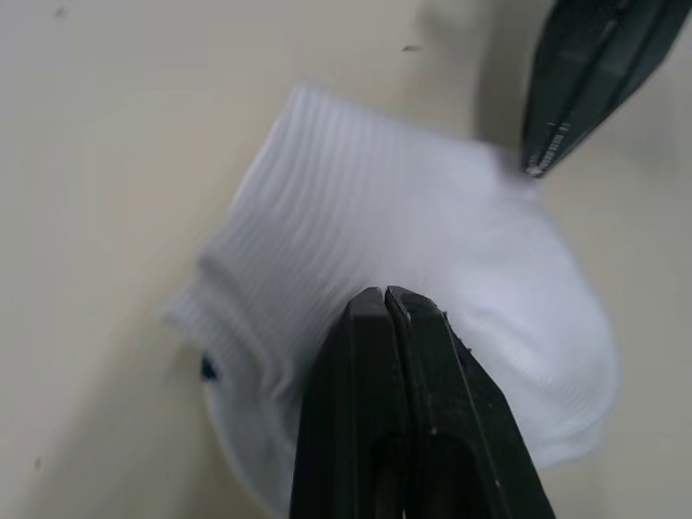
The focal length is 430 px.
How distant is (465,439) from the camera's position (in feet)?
0.182

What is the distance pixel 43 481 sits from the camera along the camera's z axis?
0.093m

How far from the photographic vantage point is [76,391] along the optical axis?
10.1 cm

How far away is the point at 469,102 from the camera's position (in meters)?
0.158

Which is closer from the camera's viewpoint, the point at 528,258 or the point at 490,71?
the point at 528,258

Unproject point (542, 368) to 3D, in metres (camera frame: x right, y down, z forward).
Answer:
(0.046, 0.025, 0.098)

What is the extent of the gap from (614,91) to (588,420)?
0.088 metres

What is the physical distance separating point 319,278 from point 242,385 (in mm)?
27

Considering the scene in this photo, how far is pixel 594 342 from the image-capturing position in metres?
0.105

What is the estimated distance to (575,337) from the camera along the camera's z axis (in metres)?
0.104

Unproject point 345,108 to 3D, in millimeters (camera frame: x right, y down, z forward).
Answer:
(0, -42, 117)

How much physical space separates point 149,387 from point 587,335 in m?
0.107

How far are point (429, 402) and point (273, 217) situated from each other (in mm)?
52

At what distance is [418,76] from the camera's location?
0.164m

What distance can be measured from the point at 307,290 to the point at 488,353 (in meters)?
0.044

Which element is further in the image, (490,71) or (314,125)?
(490,71)

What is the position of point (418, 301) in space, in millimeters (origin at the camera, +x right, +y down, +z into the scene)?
(14, 8, 81)

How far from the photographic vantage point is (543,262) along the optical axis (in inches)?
4.47

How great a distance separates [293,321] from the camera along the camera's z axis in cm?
8.2

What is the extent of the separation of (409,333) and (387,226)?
0.129 ft

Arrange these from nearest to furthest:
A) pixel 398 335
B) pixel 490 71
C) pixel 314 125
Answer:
pixel 398 335
pixel 314 125
pixel 490 71

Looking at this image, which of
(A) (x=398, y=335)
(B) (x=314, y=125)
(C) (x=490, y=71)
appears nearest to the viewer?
(A) (x=398, y=335)
